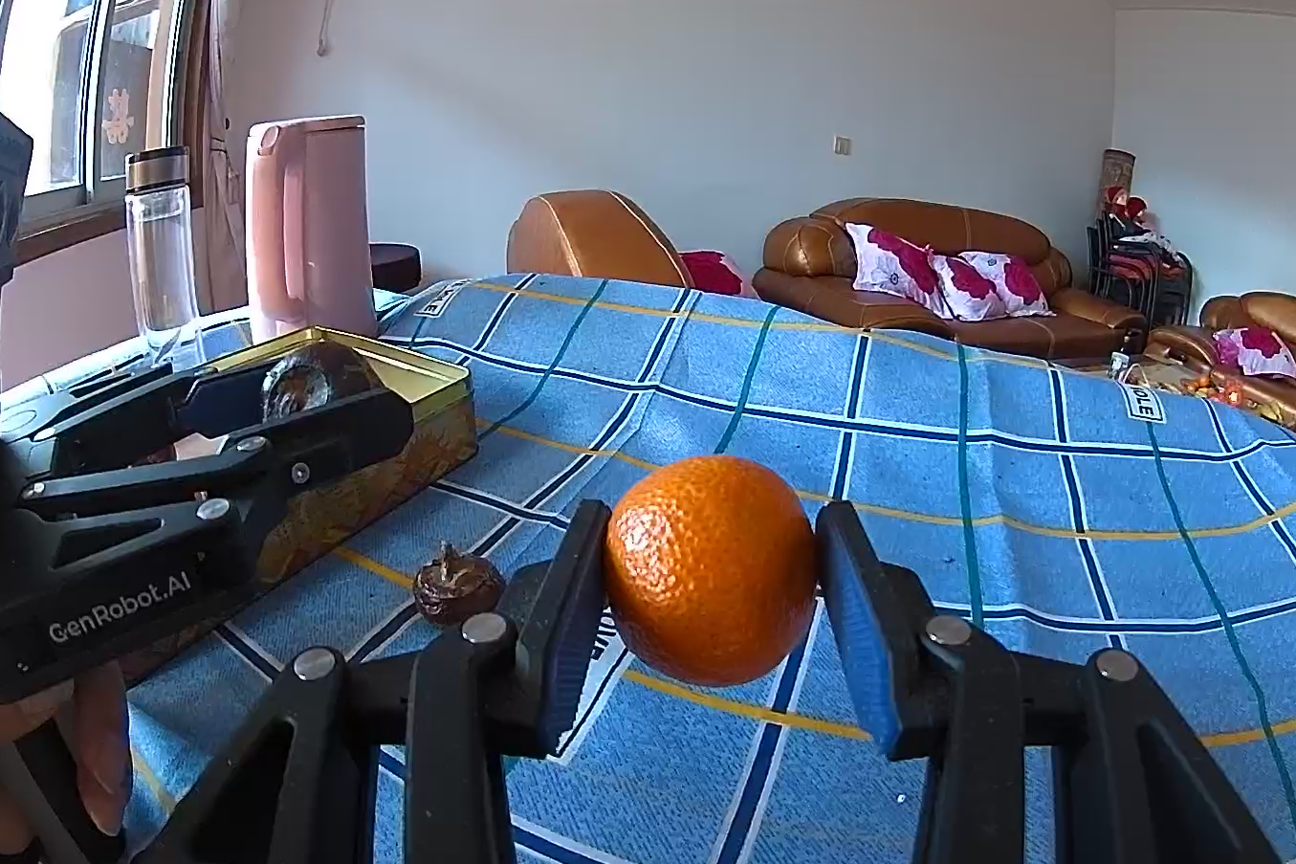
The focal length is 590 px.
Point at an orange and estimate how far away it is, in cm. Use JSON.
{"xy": [712, 549], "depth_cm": 9.5}
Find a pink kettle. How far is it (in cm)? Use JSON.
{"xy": [308, 216], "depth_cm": 40.7}
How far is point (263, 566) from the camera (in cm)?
19.7
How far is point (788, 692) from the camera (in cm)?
19.6
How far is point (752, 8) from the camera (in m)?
2.42
